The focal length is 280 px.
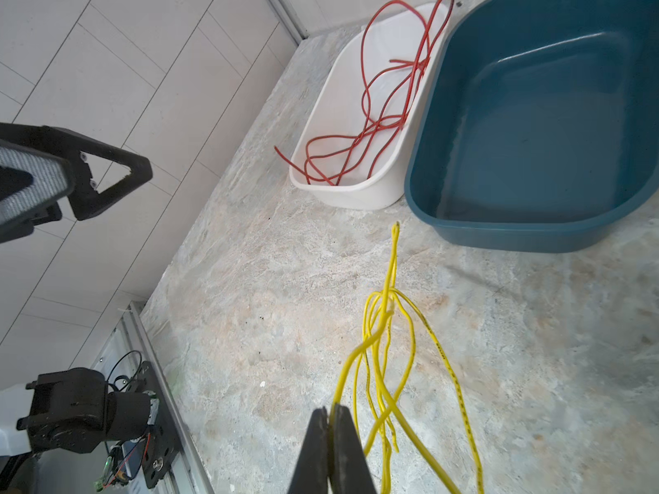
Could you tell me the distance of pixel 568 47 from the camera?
29.5 centimetres

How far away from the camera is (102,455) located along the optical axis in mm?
478

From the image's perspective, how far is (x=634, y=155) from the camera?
21.1 cm

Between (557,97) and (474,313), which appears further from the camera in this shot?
(557,97)

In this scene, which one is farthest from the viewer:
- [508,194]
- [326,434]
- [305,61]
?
[305,61]

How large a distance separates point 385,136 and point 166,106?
48.7 centimetres

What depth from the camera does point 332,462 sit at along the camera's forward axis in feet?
0.240

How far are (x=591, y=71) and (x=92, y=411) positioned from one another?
25.93 inches

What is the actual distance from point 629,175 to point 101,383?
61.5 centimetres

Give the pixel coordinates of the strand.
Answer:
[391, 274]

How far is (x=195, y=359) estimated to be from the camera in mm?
439

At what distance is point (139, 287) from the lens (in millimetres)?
663

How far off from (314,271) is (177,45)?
21.51 inches

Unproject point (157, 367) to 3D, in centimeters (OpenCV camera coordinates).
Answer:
(-31.0, 20.3, 49.1)

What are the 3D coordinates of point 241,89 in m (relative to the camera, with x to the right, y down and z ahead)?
(-0.209, -0.348, 0.688)

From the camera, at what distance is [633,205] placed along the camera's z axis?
6.36 inches

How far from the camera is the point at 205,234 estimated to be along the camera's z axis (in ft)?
1.905
